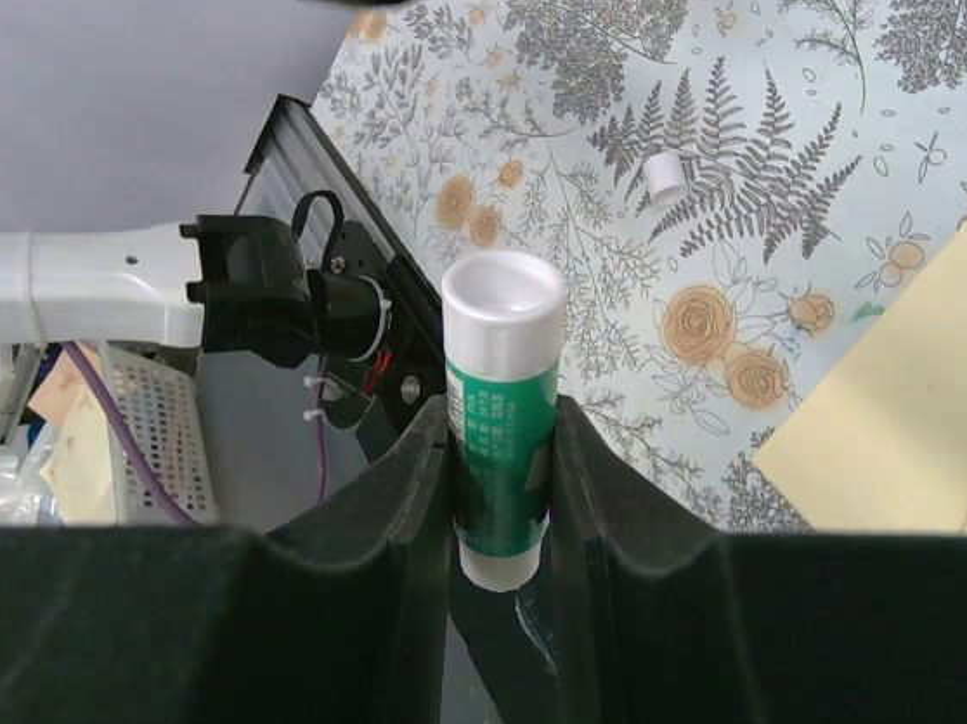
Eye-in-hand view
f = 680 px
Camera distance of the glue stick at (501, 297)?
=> Approximately 10.4 cm
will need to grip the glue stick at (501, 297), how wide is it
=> Approximately 1.8 cm
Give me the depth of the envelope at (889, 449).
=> Approximately 27.2 cm
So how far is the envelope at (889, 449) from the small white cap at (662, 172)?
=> Approximately 17.6 cm
